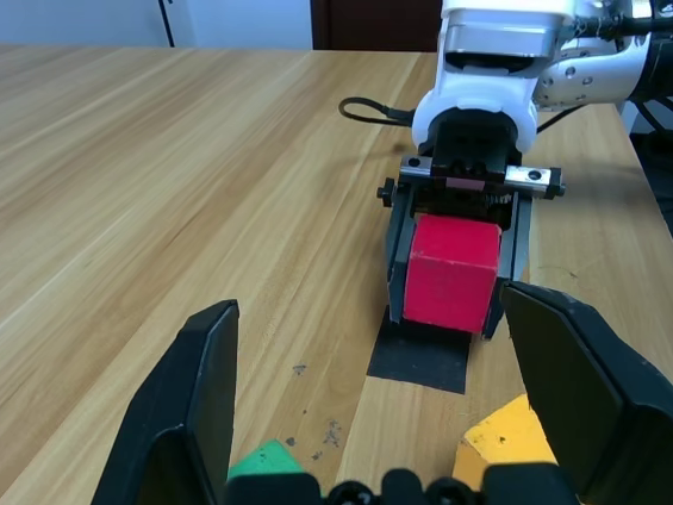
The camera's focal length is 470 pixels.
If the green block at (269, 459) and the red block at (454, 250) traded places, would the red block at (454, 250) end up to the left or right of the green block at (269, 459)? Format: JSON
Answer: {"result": "left"}
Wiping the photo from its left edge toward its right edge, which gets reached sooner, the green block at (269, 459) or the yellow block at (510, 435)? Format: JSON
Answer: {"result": "the green block"}
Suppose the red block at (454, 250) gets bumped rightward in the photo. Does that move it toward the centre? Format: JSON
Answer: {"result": "no"}
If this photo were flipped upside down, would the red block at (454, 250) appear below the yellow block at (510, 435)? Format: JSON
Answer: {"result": "yes"}
